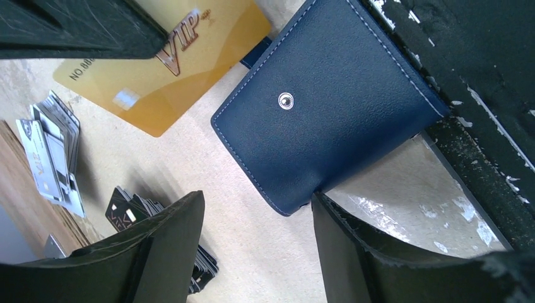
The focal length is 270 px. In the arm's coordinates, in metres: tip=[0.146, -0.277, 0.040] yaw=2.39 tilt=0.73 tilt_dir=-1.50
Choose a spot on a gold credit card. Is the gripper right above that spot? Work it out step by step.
Gold credit card: at (147, 91)
Where the gripper would land: (270, 188)
Gap right in the image ≈ -0.045 m
Gap up in the image ≈ 0.057 m
Image right, in the arm's axes = (cos(yaw), sin(yaw)) = (cos(2.39), sin(2.39)) = (-0.731, 0.683)
Image up, in the arm's axes = (-sin(yaw), cos(yaw)) = (-0.683, -0.731)
Move = gap right · image right + gap up · image up = -0.045 · (-0.731, 0.683) + 0.057 · (-0.683, -0.731) = (-0.006, -0.072) m
Target = tip + move = (0.146, -0.277) + (-0.006, -0.072) = (0.140, -0.349) m
Distance to move = √((-0.006)² + (-0.072)²) = 0.072 m
Lined up (within 0.02 m)? 0.072 ≥ 0.02, so no
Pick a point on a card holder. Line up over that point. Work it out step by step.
Card holder: at (331, 100)
Where the gripper would land: (270, 188)
Gap right in the image ≈ 0.031 m
Gap up in the image ≈ 0.053 m
Image right, in the arm's axes = (cos(yaw), sin(yaw)) = (cos(2.39), sin(2.39)) = (-0.731, 0.683)
Image up, in the arm's axes = (-sin(yaw), cos(yaw)) = (-0.683, -0.731)
Move = gap right · image right + gap up · image up = 0.031 · (-0.731, 0.683) + 0.053 · (-0.683, -0.731) = (-0.059, -0.018) m
Target = tip + move = (0.146, -0.277) + (-0.059, -0.018) = (0.087, -0.295) m
Distance to move = √((-0.059)² + (-0.018)²) = 0.062 m
Already lined up (within 0.02 m)? 0.062 ≥ 0.02, so no
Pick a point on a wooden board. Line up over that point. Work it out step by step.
Wooden board: at (41, 219)
Where the gripper would land: (270, 188)
Gap right in the image ≈ -0.411 m
Gap up in the image ≈ -0.174 m
Image right, in the arm's axes = (cos(yaw), sin(yaw)) = (cos(2.39), sin(2.39)) = (-0.731, 0.683)
Image up, in the arm's axes = (-sin(yaw), cos(yaw)) = (-0.683, -0.731)
Move = gap right · image right + gap up · image up = -0.411 · (-0.731, 0.683) + (-0.174) · (-0.683, -0.731) = (0.419, -0.154) m
Target = tip + move = (0.146, -0.277) + (0.419, -0.154) = (0.565, -0.431) m
Distance to move = √(0.419² + (-0.154)²) = 0.446 m
Already lined up (within 0.02 m)? 0.446 ≥ 0.02, so no
